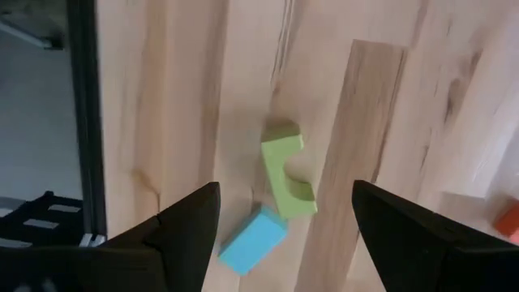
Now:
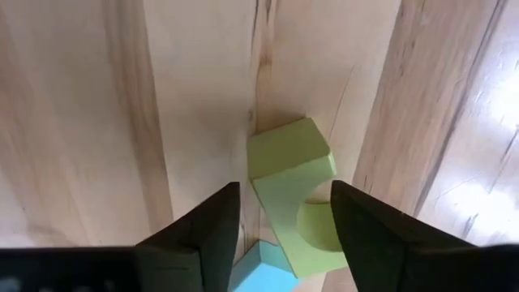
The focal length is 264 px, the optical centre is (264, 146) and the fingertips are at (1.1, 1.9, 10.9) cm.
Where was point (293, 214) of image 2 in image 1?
[280, 168]
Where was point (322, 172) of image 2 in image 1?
[296, 144]
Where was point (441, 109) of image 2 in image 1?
[375, 128]
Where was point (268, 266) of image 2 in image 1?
[265, 216]
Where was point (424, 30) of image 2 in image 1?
[360, 84]
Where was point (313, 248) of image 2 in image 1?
[292, 197]
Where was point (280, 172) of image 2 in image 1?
[276, 140]
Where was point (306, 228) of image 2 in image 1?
[288, 184]
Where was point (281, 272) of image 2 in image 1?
[273, 224]
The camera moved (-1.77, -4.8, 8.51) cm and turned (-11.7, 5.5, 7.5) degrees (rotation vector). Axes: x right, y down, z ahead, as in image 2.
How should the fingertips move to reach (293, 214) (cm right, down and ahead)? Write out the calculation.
Same point in image 1: (280, 168)
Lens distortion: small
With the camera's turn undone = (280, 168) rotated by (11.7, -5.5, -7.5) degrees = (254, 113)
Parallax in y = 113 − 214 = -101 px
Pixels from centre = 113 − 146 = -33 px
Depth = (focal length × move down − pixels from centre × move ahead) ÷ parallax = (264 × (-4.8) − (-33) × 8.51) ÷ (-101) = (-1267.2 − (-280.83)) ÷ (-101) = -986.37 ÷ (-101) = 9.8 cm
Right of the camera = (x − centre x) × depth ÷ focal length = (293 − 264) × 9.8 ÷ 264 = 1.1 cm
Down from the camera = (y − centre y) × depth ÷ focal length = (214 − 146) × 9.8 ÷ 264 = 2.5 cm
Offset = (right, down, depth) − fingertips = (1.1, 2.5, 9.8) − (1.1, 1.9, 10.9) = (0.0, 0.6, -1.1) cm
Between the fingers? yes
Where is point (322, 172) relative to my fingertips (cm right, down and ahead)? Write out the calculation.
Same point in image 1: (296, 144)
Lens distortion: small
With the camera's turn undone = (296, 144) rotated by (11.7, -5.5, -7.5) degrees = (267, 87)
Parallax in y = 87 − 172 = -85 px
Pixels from centre = 87 − 146 = -59 px
Depth = (focal length × move down − pixels from centre × move ahead) ÷ parallax = (264 × (-4.8) − (-59) × 8.51) ÷ (-85) = (-1267.2 − (-502.09)) ÷ (-85) = -765.11 ÷ (-85) = 9.0 cm
Right of the camera = (x − centre x) × depth ÷ focal length = (322 − 264) × 9.0 ÷ 264 = 2.0 cm
Down from the camera = (y − centre y) × depth ÷ focal length = (172 − 146) × 9.0 ÷ 264 = 0.9 cm
Offset = (right, down, depth) − fingertips = (2.0, 0.9, 9.0) − (1.1, 1.9, 10.9) = (0.9, -1.0, -1.9) cm
Between the fingers? maybe
